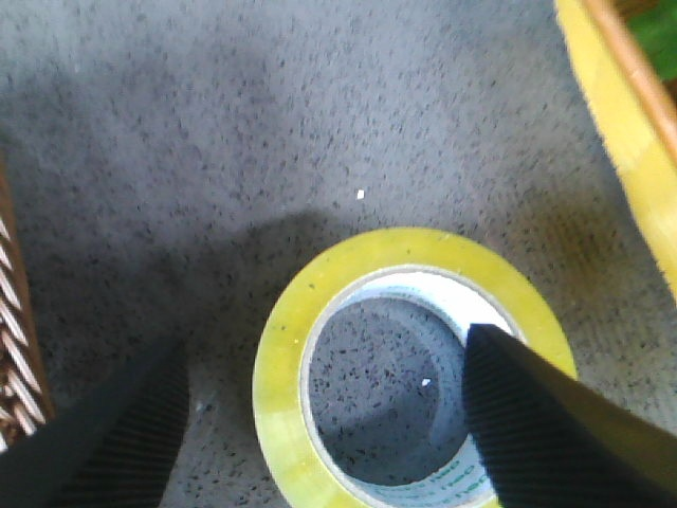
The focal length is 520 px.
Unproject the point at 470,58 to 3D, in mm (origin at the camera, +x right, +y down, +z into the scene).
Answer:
(67, -88, 268)

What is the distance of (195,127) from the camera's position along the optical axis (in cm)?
24.7

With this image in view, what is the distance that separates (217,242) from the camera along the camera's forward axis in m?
0.23

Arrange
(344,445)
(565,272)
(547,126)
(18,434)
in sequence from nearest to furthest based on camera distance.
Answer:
(18,434) → (344,445) → (565,272) → (547,126)

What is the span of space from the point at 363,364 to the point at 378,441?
0.102 ft

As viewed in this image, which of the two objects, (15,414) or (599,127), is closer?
(15,414)

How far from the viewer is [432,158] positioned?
0.825 ft

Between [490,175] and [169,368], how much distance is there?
0.19 metres

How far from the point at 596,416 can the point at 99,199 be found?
0.21 metres

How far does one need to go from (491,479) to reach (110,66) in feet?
0.79

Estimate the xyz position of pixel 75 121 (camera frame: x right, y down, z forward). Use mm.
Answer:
(-121, -50, 240)

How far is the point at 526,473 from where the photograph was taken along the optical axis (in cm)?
8.7

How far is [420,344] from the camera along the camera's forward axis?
0.747 ft

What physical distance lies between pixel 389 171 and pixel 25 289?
6.20 inches

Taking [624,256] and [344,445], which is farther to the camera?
[624,256]

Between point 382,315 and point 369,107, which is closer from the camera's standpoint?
point 382,315

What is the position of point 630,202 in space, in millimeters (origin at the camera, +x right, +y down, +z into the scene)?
(131, -13, 234)

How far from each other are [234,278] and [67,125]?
0.10 metres

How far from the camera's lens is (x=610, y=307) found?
0.23 metres

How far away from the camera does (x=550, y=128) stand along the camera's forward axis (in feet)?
0.84

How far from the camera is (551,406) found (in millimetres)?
79

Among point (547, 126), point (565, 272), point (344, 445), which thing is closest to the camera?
point (344, 445)

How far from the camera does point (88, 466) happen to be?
68 millimetres
